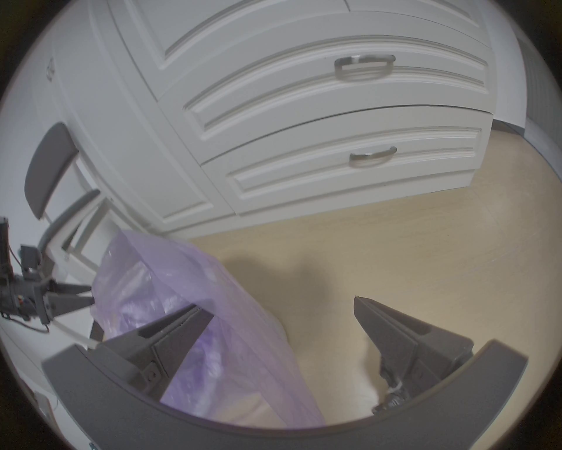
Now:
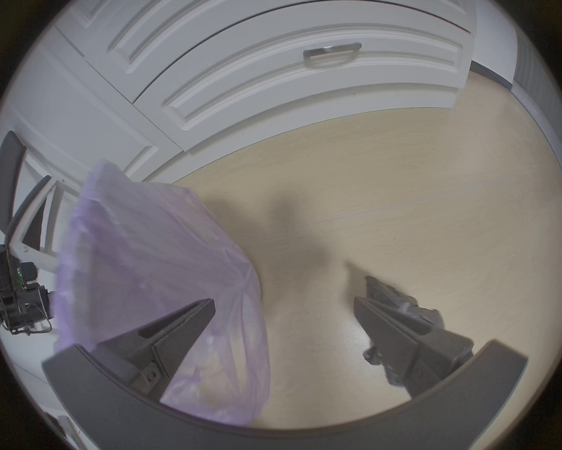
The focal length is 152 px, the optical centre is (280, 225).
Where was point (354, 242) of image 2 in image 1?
hidden
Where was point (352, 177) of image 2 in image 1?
[378, 263]
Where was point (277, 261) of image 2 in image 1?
[309, 328]
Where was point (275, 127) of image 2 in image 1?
[317, 208]
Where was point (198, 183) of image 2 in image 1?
[243, 242]
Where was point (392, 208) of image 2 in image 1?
[408, 292]
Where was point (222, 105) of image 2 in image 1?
[278, 186]
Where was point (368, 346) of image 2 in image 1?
[376, 403]
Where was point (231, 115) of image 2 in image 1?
[284, 195]
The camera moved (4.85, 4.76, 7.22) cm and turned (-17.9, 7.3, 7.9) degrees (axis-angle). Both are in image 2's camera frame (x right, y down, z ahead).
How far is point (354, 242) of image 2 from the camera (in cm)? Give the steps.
In image 1: hidden, so can't triangulate
Depth by eye: about 22.4 cm
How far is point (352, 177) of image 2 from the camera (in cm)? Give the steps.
In image 1: (378, 263)
Lens distortion: too large to triangulate
Depth by eye: about 25.9 cm
